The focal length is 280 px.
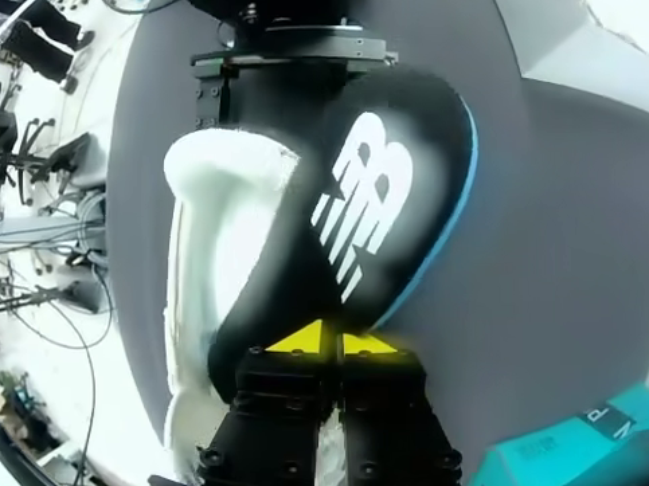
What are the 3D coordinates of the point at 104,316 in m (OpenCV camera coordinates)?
(-0.773, 0.276, 0.753)

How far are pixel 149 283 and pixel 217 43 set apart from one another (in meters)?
0.230

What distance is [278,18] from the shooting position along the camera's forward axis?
0.122m

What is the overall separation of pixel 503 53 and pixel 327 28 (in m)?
0.161

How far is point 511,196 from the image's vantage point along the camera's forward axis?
17.9 cm

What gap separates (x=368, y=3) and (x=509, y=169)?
182mm

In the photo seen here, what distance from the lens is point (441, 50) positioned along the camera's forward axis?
172mm

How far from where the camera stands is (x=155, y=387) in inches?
9.70

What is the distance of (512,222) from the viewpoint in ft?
0.595

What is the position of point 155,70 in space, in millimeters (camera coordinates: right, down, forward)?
(-173, -167, 207)

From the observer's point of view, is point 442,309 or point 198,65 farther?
point 442,309

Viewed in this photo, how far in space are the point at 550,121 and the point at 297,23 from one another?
21.2 cm

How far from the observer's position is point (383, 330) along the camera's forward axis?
0.670ft

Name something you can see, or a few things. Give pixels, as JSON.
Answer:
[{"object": "insole", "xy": [367, 195]}]

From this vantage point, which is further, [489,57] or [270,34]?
[489,57]

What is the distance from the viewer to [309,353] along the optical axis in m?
0.090

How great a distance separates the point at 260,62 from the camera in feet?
0.497

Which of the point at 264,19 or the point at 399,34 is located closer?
the point at 264,19
